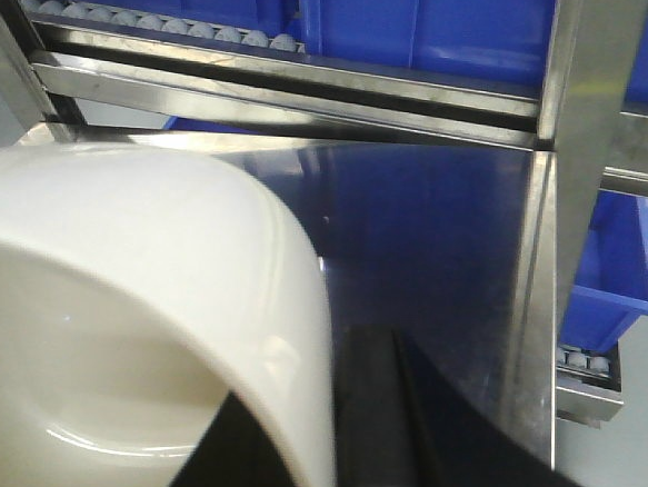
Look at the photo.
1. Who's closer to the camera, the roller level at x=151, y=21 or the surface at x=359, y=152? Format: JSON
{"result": "surface at x=359, y=152"}
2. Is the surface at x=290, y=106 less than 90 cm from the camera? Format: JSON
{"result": true}
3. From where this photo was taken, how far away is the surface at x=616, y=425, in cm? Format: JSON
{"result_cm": 109.4}
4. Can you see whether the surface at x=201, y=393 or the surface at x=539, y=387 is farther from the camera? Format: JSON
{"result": "surface at x=539, y=387"}
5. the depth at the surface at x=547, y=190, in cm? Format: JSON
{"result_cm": 47.1}
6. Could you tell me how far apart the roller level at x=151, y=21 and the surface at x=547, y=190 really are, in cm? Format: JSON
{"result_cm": 50.7}
